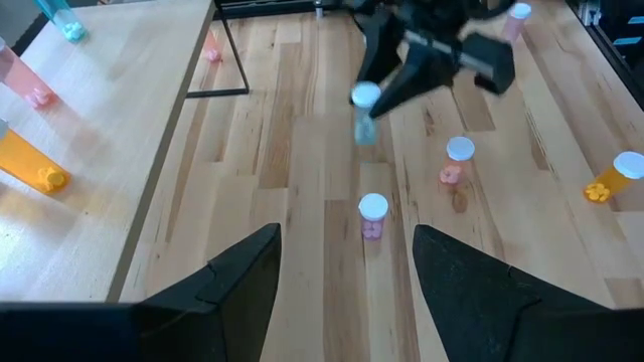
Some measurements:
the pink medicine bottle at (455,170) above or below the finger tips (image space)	above
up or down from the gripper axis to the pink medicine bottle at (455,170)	down
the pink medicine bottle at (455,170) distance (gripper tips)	28.7 centimeters
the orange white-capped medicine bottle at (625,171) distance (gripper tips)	33.6 centimeters
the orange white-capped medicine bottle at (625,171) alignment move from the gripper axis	right by 27.2 centimeters; down by 3.7 centimeters
